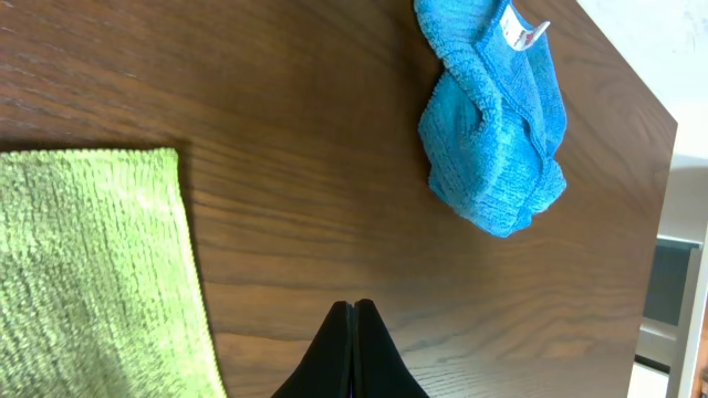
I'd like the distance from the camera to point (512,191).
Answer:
0.254 m
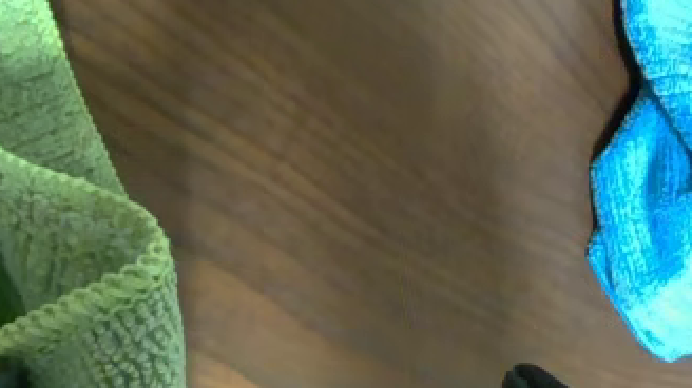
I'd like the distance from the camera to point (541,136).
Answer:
0.304 m
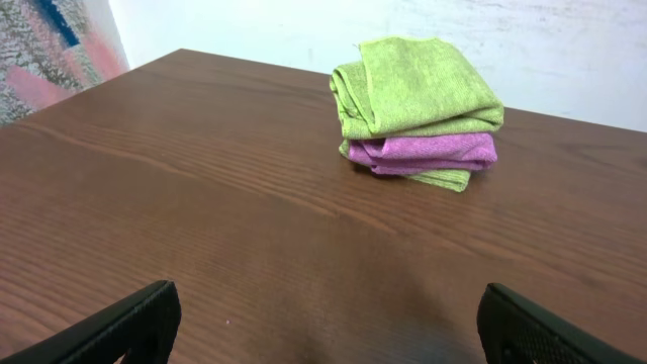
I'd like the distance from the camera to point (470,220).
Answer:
0.335 m
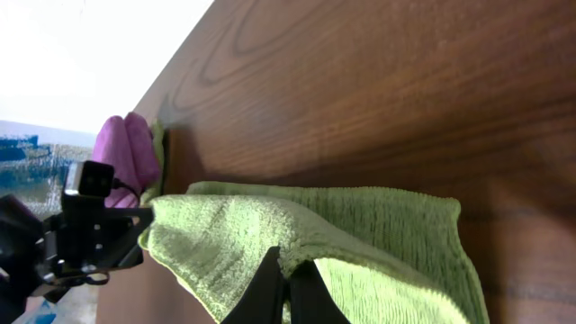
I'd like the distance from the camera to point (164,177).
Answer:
0.479 m
